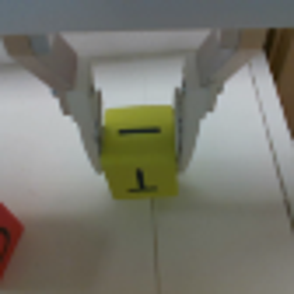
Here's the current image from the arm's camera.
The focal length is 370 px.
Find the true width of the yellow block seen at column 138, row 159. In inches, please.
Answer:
1.3
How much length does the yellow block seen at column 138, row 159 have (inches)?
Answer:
2.0
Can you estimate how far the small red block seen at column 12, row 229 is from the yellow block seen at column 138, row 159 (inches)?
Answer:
3.0
